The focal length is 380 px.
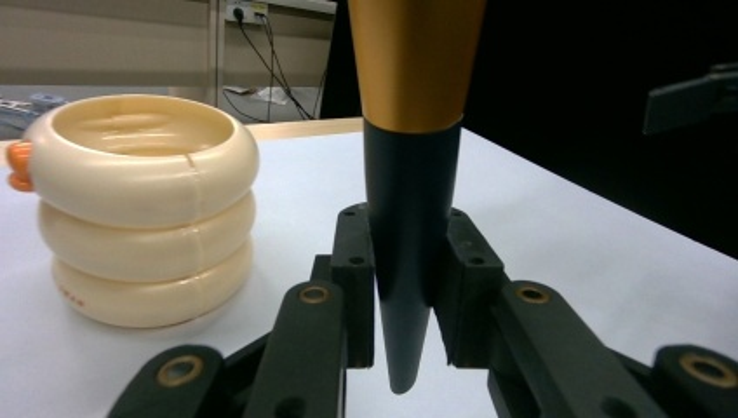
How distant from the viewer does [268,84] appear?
177.4 cm

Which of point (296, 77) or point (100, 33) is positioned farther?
point (296, 77)

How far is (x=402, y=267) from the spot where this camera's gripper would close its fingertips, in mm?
32

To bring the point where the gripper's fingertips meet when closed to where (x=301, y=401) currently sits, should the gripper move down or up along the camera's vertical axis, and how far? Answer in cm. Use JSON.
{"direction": "down", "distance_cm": 1.7}

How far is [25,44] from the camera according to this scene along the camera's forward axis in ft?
4.001

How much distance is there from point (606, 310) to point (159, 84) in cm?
168.8

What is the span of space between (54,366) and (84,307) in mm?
27

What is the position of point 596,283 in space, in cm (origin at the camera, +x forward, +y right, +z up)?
(33.4, 20.4, -6.7)

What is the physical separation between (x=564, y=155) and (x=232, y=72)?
1383 millimetres

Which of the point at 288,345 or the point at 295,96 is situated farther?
the point at 295,96

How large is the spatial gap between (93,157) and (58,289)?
86 millimetres

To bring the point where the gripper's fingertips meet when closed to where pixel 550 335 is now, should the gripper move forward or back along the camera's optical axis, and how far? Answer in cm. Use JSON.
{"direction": "back", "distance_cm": 5.7}

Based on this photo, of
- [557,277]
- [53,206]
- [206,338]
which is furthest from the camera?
[557,277]

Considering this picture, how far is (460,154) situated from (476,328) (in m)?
0.487

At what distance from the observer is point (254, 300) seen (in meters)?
0.229

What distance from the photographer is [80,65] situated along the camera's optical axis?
1328 millimetres

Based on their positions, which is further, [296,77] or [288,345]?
[296,77]

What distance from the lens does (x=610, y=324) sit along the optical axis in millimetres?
288

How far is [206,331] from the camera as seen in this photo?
0.666 feet

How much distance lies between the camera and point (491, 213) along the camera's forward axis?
1.326ft

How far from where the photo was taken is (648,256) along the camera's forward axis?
0.398 m

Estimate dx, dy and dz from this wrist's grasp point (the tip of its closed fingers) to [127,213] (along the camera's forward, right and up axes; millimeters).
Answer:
(43, -110, 5)

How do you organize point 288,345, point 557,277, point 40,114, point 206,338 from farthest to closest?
point 40,114
point 557,277
point 206,338
point 288,345

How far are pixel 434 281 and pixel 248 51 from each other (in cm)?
178.3

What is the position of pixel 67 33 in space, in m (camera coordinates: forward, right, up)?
(1.262, -1.013, 0.588)

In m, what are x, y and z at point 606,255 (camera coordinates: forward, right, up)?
(0.381, 0.244, -0.048)

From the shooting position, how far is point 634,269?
36.8 centimetres
